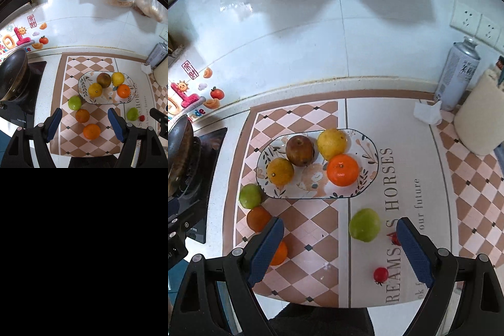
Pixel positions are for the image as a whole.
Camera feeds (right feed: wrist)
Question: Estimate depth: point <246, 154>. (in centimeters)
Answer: 40.7 cm

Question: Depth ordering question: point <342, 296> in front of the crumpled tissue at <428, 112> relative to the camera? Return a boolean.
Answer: true

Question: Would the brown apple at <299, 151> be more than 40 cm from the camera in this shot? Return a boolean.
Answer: false

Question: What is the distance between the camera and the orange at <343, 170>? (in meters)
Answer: 0.291 m

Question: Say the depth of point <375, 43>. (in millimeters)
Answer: 300 mm

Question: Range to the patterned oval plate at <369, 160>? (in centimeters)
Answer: 33.3 cm

